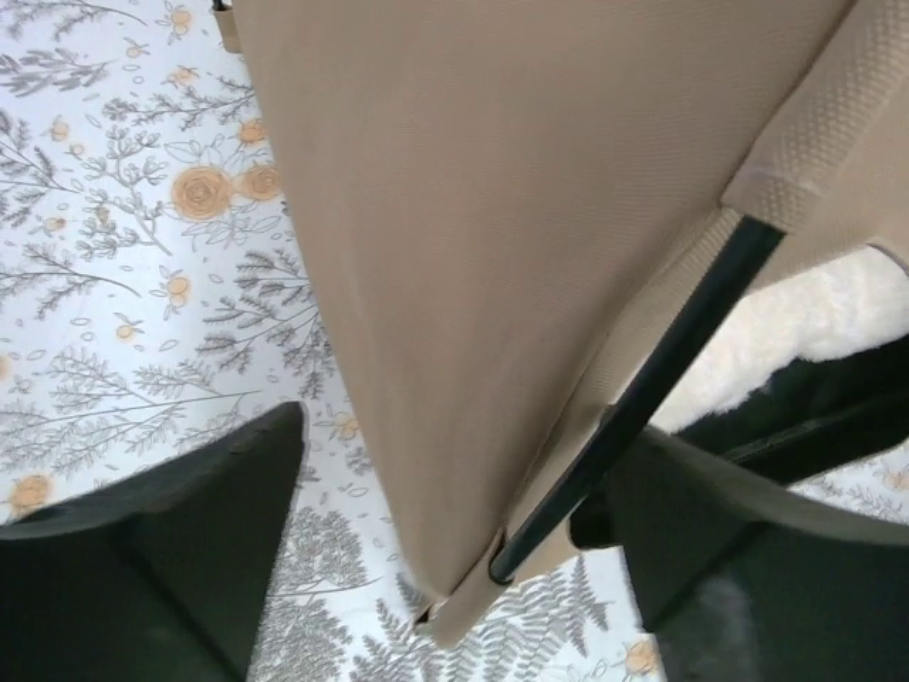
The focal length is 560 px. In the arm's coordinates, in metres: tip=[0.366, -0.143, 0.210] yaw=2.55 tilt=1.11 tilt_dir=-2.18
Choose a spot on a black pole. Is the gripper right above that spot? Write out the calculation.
Black pole: at (756, 240)
Going straight down, the gripper lands at: (448, 421)
Error right in the image ≈ 0.037 m
Error up in the image ≈ 0.015 m
Image right, in the arm's axes = (cos(yaw), sin(yaw)) = (cos(2.55), sin(2.55)) = (-0.830, 0.558)
Image up, in the arm's axes = (-sin(yaw), cos(yaw)) = (-0.558, -0.830)
Move = error right × image right + error up × image up = 0.037 × (-0.830, 0.558) + 0.015 × (-0.558, -0.830) = (-0.039, 0.008) m
New position = tip + move = (0.366, -0.143) + (-0.039, 0.008) = (0.327, -0.135) m
Distance to move = √((-0.039)² + 0.008²) = 0.040 m
Lined up (within 0.02 m)? 0.040 ≥ 0.02, so no
